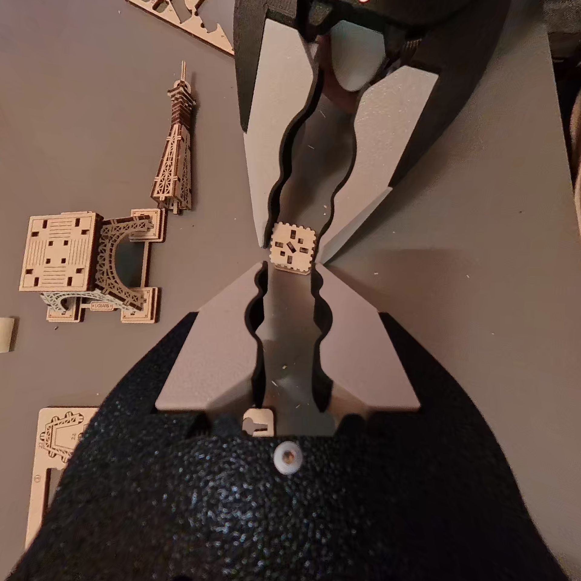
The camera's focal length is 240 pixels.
Q: The spot at pixel (56, 374) and the spot at pixel (19, 93): which one is nearer to the camera? Tell me briefly.
A: Closer: the spot at pixel (56, 374)
Q: Estimate the distance between the camera and the spot at pixel (334, 90). Tell me briefly.
A: Around 13.7 centimeters.
Q: From where the camera is, is the spot at pixel (122, 150) the more distant one compared to the spot at pixel (277, 412)? Return a boolean.
A: True
